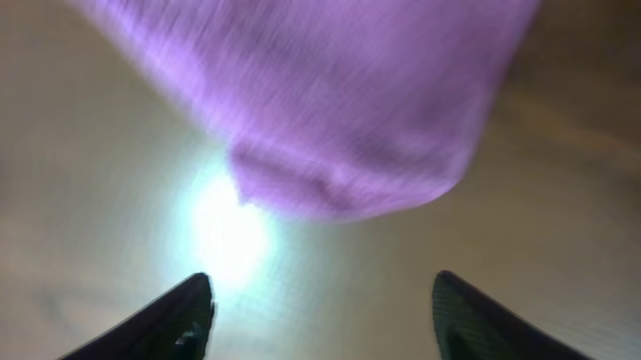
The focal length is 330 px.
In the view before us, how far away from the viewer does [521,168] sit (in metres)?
0.169

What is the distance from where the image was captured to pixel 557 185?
168mm

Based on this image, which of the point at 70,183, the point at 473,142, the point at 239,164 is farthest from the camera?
the point at 70,183

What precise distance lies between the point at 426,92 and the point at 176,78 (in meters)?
0.137

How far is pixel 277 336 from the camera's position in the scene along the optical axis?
220mm

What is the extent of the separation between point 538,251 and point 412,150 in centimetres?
9.1

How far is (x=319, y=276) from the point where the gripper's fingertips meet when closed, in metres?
0.111

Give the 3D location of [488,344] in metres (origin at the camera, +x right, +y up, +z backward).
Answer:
(0.034, -0.034, -0.065)

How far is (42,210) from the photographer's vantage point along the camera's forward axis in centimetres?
22.3

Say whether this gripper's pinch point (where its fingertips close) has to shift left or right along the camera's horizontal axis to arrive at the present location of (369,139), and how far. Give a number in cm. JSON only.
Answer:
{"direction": "right", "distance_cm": 2.8}

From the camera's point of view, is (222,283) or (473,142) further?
(222,283)

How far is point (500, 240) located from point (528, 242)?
0.015 meters

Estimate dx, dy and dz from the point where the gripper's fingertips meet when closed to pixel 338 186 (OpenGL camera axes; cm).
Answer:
(1.2, 3.0, -9.1)

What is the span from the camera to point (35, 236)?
23.1 cm

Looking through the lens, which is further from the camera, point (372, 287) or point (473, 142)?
point (372, 287)

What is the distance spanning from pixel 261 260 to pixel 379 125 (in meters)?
0.110

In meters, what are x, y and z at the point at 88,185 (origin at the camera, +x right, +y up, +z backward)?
(-0.150, -0.005, -0.211)

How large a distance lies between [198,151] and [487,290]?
189 mm

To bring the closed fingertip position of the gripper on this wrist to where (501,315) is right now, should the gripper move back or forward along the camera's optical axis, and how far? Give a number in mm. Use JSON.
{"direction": "back", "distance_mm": 28}

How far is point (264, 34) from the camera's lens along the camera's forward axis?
17.0cm

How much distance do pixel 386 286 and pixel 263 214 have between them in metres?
0.086

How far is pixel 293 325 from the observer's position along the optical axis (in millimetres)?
215

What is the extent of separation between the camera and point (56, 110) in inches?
7.93

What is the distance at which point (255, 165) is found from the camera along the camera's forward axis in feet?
0.623

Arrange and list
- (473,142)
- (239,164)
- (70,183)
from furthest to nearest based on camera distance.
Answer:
(70,183) > (239,164) > (473,142)

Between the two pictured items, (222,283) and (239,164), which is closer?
(239,164)

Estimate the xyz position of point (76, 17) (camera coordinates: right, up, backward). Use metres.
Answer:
(-0.138, 0.092, -0.184)
